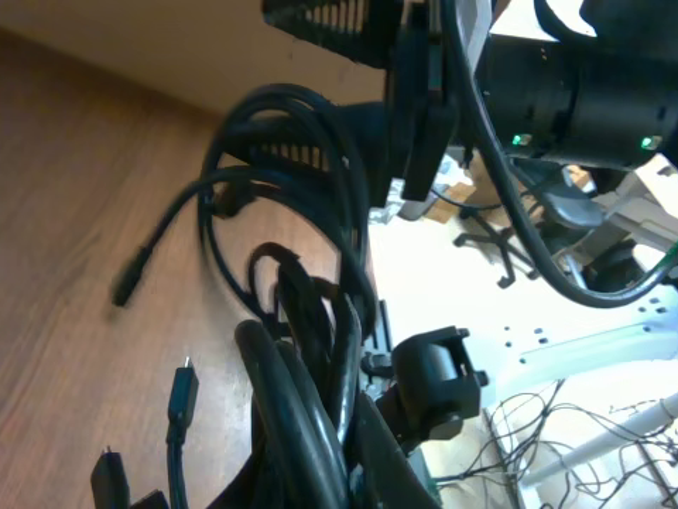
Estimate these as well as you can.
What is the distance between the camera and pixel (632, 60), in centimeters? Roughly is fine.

approximately 20 cm

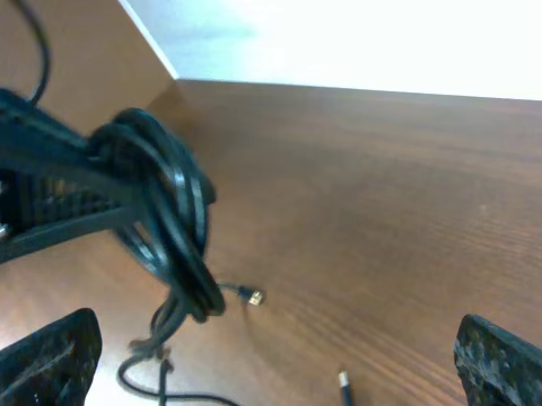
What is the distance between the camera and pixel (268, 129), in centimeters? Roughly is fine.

approximately 71 cm

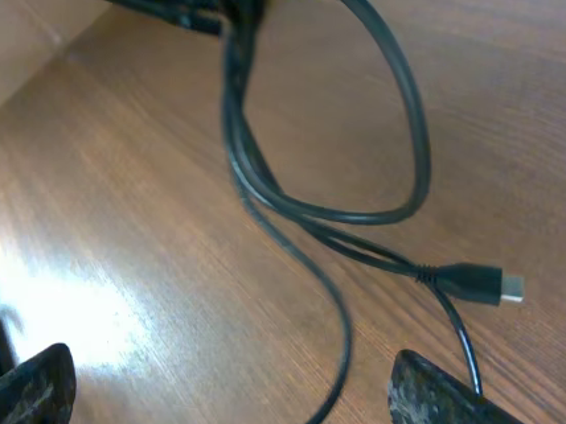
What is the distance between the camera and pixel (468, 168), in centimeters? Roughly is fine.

approximately 38 cm

